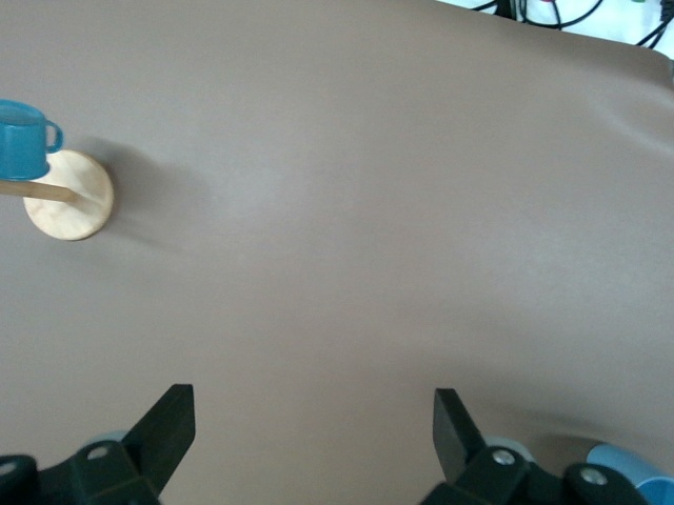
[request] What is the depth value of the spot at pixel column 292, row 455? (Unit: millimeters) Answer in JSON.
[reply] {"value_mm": 606}
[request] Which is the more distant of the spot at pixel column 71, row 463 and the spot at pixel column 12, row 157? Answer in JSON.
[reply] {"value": "spot at pixel column 12, row 157"}
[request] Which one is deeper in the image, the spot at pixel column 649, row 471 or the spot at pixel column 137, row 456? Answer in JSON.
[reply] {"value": "spot at pixel column 649, row 471"}
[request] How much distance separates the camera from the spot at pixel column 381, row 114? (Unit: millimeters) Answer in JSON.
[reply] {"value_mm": 577}
